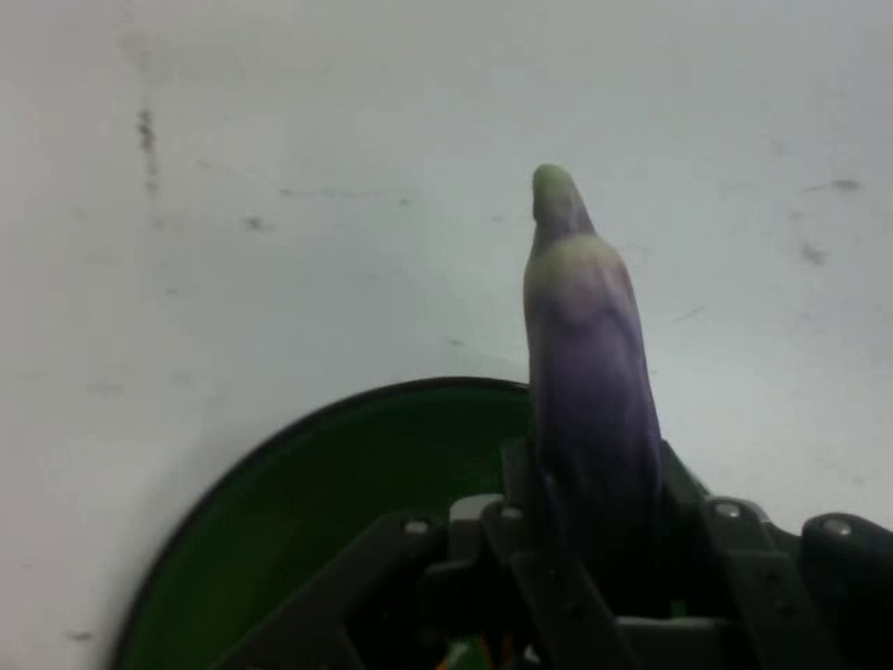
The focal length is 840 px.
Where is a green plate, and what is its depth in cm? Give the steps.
Location: (413, 445)
Opposite edges: (127, 620), (517, 384)
Size in pixels = √((517 - 127)² + (620 - 384)²) = 456 px
Actual size ≈ 15.3 cm
Depth = focal length · actual size / size in pixels = 840 · 15.3 / 456 = 28.2 cm
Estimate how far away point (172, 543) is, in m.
0.281
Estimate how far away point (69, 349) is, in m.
0.316
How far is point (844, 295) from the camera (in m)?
0.364
